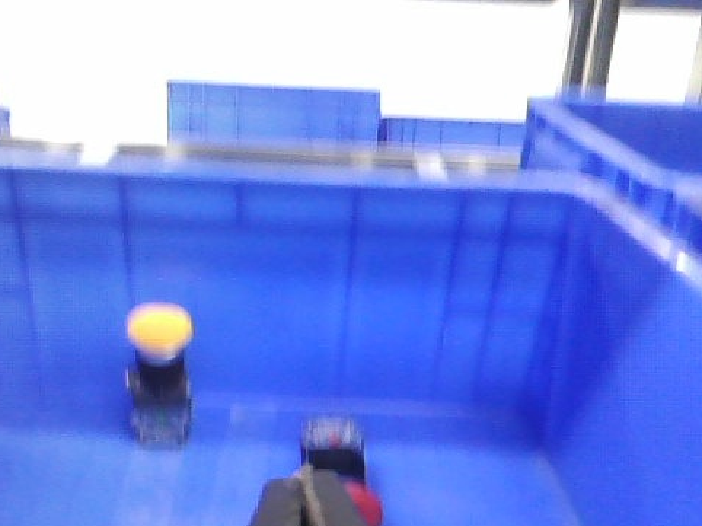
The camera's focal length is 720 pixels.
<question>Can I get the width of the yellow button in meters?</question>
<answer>0.038 m</answer>
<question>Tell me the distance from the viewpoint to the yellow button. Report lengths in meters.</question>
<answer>0.417 m</answer>
